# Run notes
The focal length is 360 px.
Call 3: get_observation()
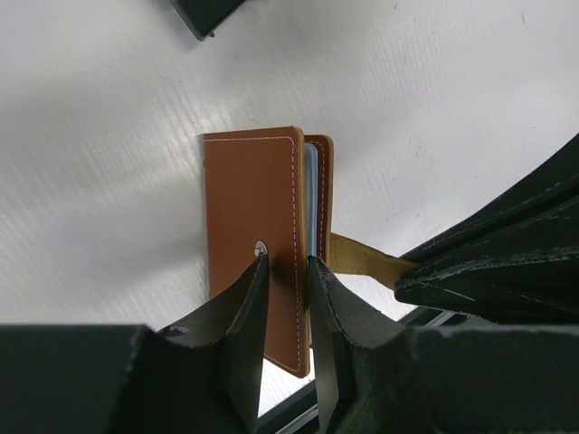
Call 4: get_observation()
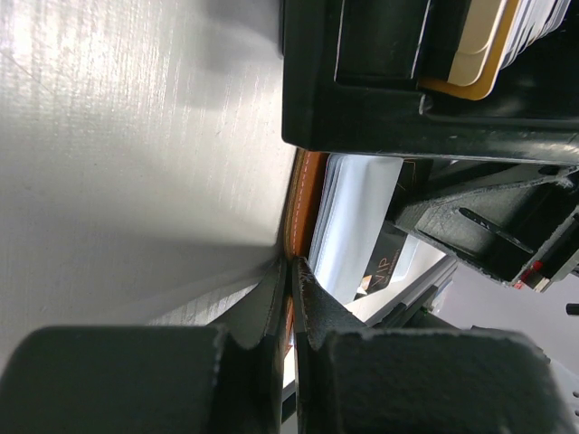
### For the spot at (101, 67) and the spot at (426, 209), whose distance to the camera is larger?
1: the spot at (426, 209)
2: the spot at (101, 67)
1

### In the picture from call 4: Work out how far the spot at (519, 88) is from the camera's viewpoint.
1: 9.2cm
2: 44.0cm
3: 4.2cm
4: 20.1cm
1

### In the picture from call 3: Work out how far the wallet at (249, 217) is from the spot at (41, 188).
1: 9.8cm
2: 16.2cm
1

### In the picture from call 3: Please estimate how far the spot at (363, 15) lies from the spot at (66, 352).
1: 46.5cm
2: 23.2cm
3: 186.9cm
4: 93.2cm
2

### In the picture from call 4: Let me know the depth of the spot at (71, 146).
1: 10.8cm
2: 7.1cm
2

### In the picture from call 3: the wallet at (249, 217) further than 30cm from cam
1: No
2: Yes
1

